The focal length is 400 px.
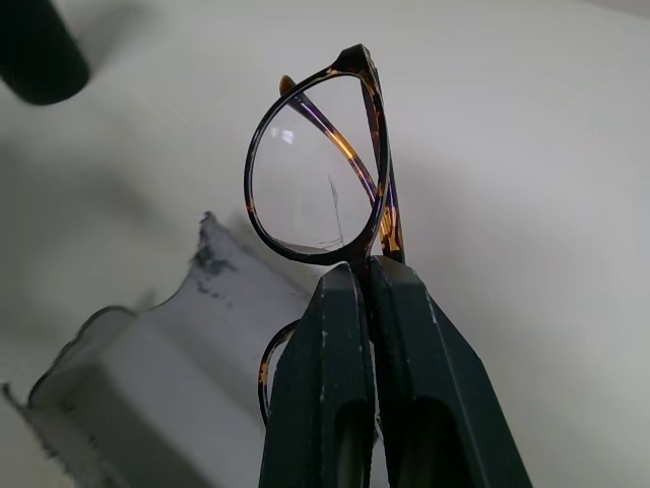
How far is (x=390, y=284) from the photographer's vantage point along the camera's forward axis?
0.079 meters

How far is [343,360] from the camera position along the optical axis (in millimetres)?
63

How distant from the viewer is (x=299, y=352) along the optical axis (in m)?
0.068

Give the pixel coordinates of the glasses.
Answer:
(315, 174)

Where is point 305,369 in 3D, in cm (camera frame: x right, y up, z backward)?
(-0.3, -2.0, -6.5)

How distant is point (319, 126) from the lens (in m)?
0.136

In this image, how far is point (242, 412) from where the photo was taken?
19.5 cm

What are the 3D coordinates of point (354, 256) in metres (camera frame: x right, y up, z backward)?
(0.008, -0.004, -0.101)

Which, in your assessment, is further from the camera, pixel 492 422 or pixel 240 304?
pixel 240 304

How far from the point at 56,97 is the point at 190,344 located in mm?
247

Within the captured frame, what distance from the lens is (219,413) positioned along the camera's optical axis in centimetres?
19.5

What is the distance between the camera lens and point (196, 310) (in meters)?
0.221

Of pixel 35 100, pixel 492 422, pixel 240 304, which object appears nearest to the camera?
pixel 492 422

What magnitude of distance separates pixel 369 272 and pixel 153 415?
0.514ft

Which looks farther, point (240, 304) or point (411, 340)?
point (240, 304)

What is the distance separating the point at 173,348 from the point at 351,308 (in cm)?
16.7

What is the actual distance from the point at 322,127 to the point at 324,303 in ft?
0.254

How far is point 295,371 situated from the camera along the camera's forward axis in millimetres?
65
